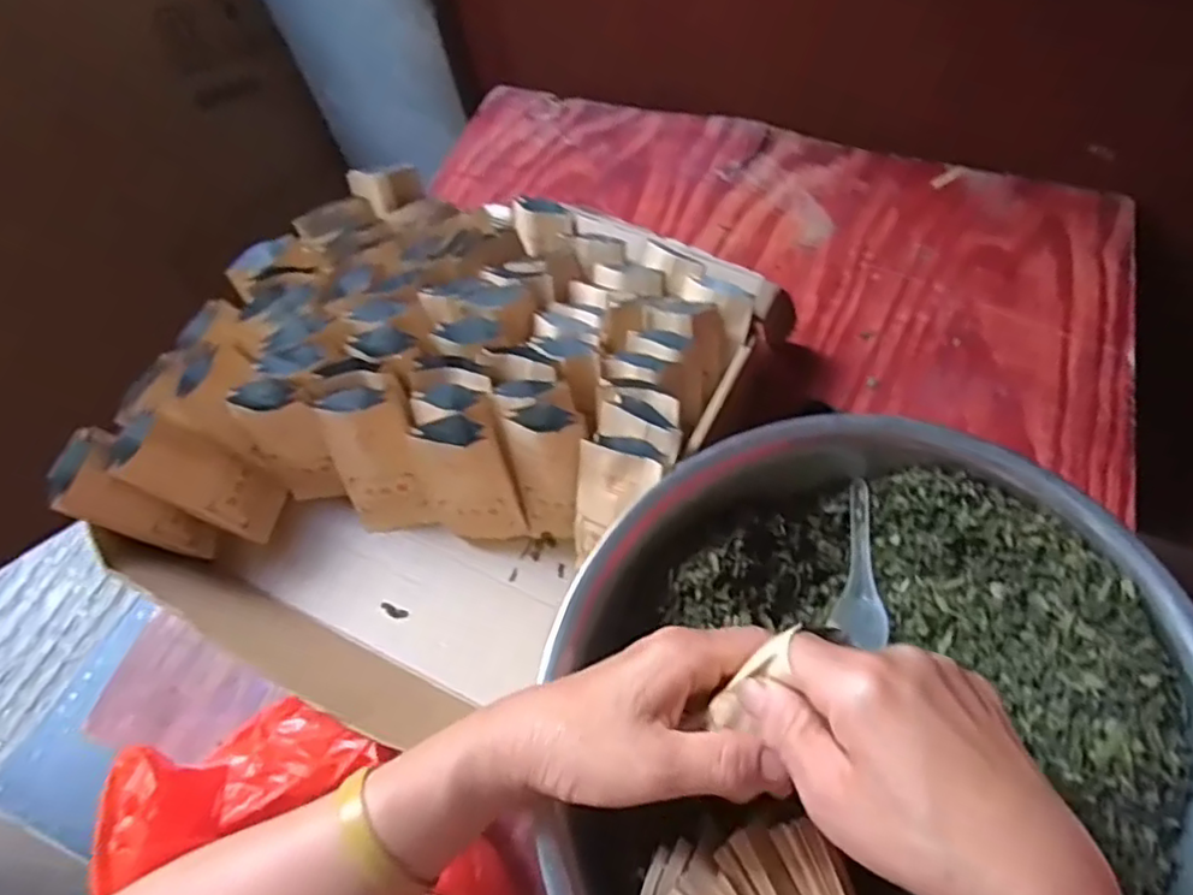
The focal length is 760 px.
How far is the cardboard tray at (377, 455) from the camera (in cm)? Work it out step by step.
Endpoints: (603, 214), (230, 653)
Actual size ≈ 38.1 cm
Size in pixels = √((603 - 230)² + (653 - 214)²) = 576 px
Distance = focal length · actual size / size in pixels = 760 · 38.1 / 576 = 50.3 cm
